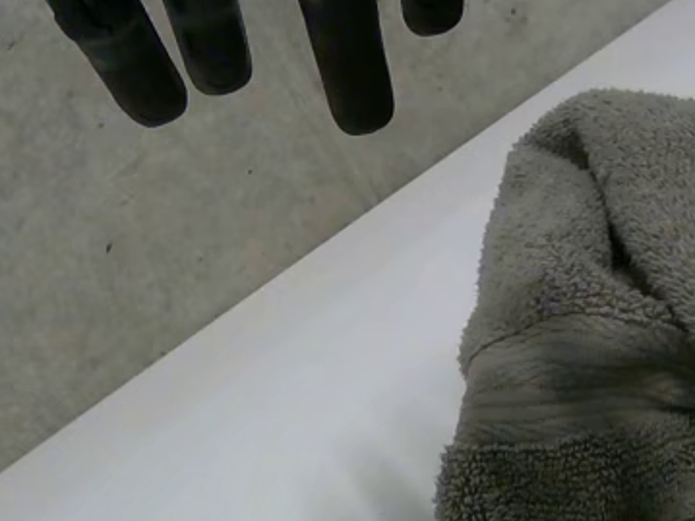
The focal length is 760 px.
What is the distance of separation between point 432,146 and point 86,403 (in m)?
0.378

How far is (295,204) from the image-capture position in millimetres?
689

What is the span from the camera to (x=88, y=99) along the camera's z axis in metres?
0.632

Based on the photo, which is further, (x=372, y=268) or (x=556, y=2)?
(x=556, y=2)

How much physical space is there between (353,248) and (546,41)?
301 millimetres

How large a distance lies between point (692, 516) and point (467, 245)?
0.306 meters

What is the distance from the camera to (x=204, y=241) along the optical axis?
0.672 meters

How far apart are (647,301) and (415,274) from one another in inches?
11.07

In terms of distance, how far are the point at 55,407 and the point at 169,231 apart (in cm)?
17.3

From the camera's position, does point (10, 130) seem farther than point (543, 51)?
No

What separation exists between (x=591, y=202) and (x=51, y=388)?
20.82 inches

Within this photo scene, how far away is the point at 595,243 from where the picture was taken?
0.773 ft

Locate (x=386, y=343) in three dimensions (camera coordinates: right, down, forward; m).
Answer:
(0.022, 0.046, 0.414)

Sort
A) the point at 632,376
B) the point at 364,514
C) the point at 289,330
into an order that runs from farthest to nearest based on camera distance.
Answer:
the point at 289,330 > the point at 364,514 > the point at 632,376

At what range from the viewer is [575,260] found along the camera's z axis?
21.9 centimetres

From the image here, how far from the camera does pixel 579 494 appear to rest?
0.189 m

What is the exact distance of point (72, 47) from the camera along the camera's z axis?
62.5 centimetres

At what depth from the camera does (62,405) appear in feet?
2.162

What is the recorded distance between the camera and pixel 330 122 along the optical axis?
0.687m

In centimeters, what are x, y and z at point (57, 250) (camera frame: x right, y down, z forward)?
(-22.9, -0.6, 64.2)

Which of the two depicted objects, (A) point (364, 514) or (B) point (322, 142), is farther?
(B) point (322, 142)

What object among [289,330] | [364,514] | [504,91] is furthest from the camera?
[504,91]

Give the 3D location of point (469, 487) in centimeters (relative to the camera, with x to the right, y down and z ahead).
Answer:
(3.1, 5.8, 19.1)
